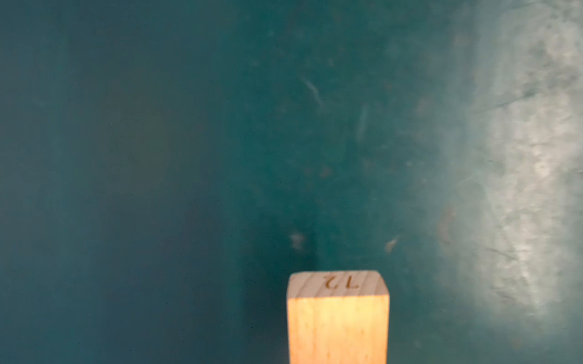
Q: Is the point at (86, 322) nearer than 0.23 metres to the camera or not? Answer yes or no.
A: yes
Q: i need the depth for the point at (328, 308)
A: ~0.072 metres
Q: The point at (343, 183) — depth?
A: ~0.126 metres
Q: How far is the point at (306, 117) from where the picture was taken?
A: ~0.129 metres
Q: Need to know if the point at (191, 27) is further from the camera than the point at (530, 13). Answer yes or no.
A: yes
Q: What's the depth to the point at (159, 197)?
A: ~0.148 metres
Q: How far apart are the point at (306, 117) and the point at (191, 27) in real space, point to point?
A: ~0.058 metres
